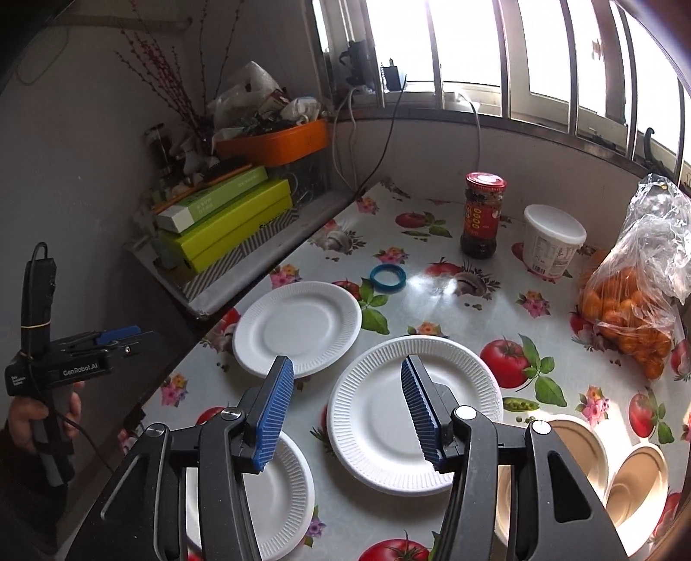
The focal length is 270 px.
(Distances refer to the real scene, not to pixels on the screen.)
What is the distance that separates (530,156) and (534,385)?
1.378ft

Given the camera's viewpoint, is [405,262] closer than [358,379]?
No

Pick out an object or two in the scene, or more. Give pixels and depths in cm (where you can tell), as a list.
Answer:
- blue ring (388, 278)
- dark sauce jar (482, 216): 35.6 cm
- white tub (553, 242): 30.1 cm

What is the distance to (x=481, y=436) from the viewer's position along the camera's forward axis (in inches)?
2.44

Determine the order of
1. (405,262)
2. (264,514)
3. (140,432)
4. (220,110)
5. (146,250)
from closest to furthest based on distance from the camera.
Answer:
(264,514) → (140,432) → (405,262) → (220,110) → (146,250)

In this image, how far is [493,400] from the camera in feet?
0.721

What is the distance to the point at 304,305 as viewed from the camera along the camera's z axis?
38.7cm

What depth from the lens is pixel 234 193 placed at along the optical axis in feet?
1.613

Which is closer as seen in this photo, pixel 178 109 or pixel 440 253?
pixel 440 253

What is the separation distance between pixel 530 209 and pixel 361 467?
445mm

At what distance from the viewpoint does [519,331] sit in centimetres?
29.2

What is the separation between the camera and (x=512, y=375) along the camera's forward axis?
25.3cm

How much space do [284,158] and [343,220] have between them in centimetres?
19.9

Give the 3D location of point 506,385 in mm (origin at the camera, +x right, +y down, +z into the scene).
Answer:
(182, 104, 247)

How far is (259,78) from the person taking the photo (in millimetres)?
471

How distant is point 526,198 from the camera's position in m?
0.430

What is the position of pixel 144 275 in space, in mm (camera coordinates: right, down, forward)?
(-834, -76, 871)

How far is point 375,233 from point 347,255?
0.281 feet
